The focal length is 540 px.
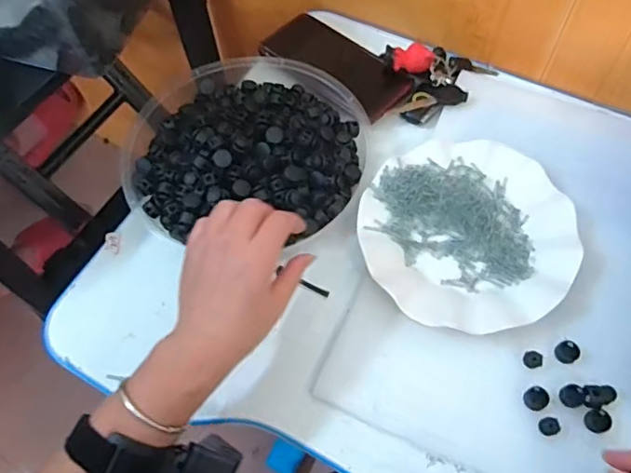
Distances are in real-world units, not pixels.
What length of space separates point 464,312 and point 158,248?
0.917 ft

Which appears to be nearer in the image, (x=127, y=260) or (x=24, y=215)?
(x=127, y=260)

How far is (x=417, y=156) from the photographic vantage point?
1.662ft

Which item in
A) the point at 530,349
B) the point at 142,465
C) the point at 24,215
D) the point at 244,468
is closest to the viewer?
the point at 142,465

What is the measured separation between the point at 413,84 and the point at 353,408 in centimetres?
33.8

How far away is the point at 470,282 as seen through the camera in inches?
18.15

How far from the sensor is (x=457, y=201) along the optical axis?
19.06 inches

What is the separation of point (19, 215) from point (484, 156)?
1.144 meters

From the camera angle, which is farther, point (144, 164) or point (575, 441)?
point (144, 164)

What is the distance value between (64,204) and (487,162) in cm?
46.7

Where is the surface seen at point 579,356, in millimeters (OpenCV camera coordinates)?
(209, 95, 429)

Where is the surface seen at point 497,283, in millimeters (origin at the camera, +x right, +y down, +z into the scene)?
(153, 40, 458)

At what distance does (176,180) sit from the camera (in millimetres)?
504

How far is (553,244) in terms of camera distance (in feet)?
1.530

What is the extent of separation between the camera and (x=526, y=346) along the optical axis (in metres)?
0.432

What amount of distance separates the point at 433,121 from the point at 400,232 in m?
0.146

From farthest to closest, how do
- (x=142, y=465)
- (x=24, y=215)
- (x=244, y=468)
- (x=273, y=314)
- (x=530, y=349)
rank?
(x=24, y=215) → (x=244, y=468) → (x=530, y=349) → (x=273, y=314) → (x=142, y=465)

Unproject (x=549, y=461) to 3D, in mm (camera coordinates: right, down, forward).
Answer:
(174, 168, 405)

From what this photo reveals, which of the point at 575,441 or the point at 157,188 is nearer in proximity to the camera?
the point at 575,441

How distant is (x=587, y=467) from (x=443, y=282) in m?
0.172

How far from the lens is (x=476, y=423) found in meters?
0.415

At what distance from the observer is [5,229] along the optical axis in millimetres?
1261

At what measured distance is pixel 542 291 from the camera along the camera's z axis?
44.2 cm
